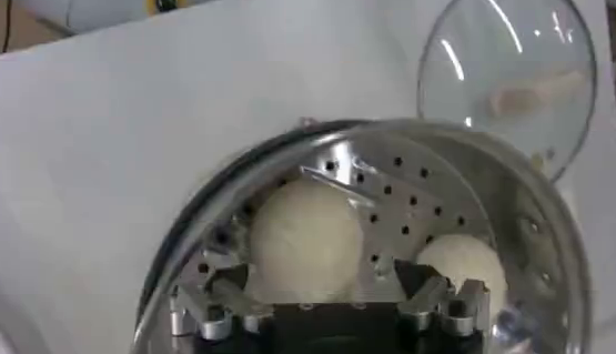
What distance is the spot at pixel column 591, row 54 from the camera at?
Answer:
19.6 in
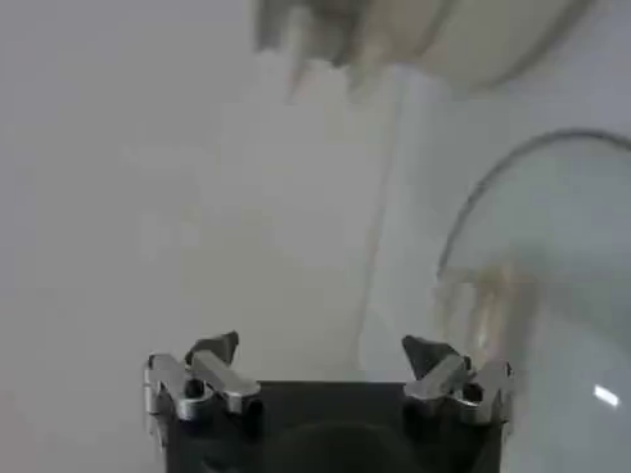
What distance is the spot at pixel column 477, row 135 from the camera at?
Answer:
15.4 in
